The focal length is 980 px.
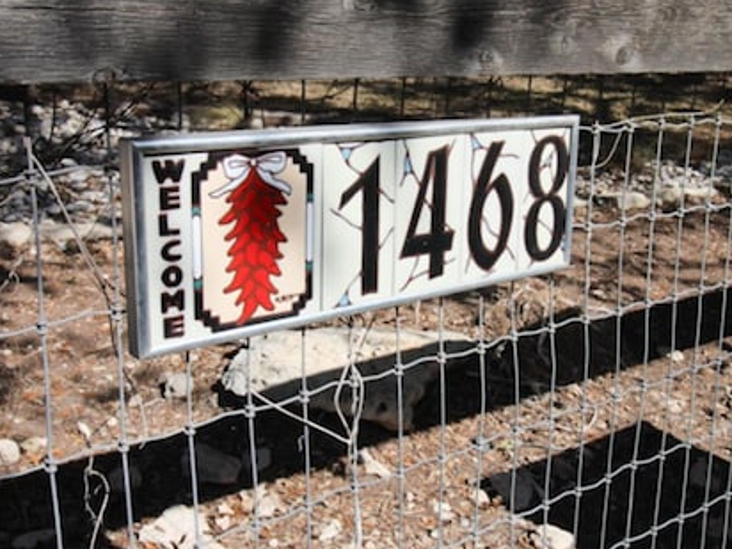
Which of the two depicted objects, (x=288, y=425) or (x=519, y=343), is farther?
(x=519, y=343)

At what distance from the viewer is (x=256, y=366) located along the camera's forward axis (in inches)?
142

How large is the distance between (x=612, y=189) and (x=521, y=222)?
5094 millimetres

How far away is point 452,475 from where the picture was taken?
343 cm

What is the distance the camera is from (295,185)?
149cm

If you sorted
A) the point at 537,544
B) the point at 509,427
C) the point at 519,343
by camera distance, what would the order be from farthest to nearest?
1. the point at 519,343
2. the point at 509,427
3. the point at 537,544

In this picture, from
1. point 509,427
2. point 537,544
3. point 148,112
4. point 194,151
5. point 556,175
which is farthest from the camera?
point 148,112

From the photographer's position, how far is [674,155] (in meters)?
7.97

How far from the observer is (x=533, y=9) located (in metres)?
1.72

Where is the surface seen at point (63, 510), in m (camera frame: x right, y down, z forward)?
(-0.93, 0.73, 3.06)

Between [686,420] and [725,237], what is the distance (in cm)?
246

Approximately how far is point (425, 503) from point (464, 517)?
0.14 meters

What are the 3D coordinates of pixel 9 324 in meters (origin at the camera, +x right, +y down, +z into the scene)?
(-1.49, 0.21, 4.14)

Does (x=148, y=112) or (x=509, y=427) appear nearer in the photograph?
(x=509, y=427)

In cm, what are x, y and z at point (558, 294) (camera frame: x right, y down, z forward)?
(96, 10, 487)

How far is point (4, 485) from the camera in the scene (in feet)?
10.2

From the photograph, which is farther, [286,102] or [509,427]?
[286,102]

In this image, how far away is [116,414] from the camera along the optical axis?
353 cm

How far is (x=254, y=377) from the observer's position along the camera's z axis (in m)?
3.59

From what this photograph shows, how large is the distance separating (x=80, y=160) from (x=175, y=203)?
5.04m

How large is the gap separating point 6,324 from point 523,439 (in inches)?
85.9

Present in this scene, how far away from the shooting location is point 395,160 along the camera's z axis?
161 centimetres

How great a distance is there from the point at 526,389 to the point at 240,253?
2.75 metres
